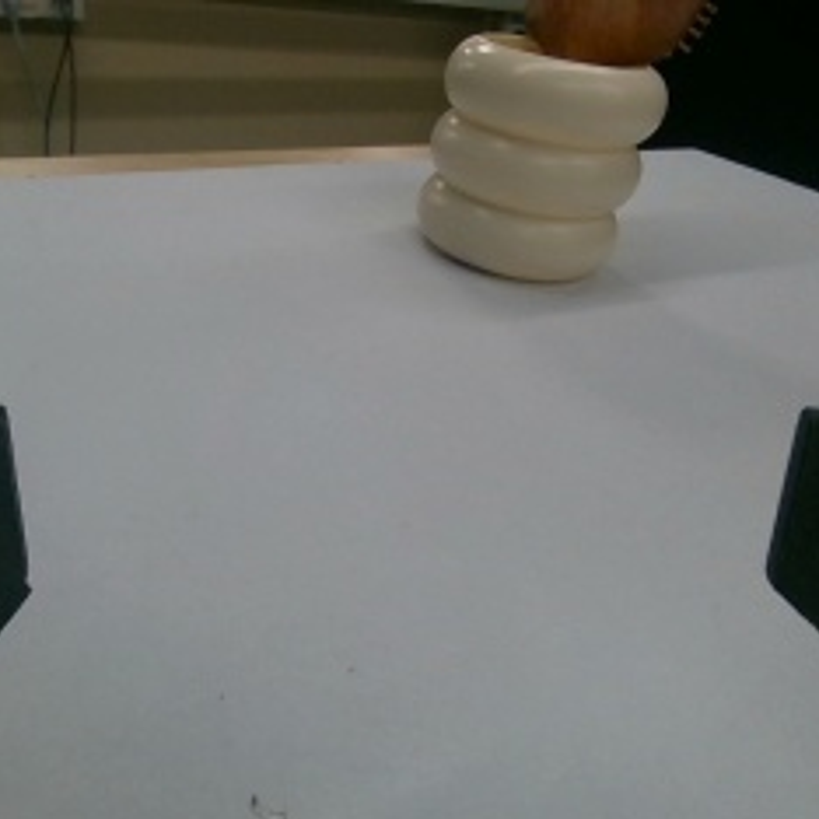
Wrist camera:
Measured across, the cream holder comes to 95 millimeters.
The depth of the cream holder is 333 millimeters.
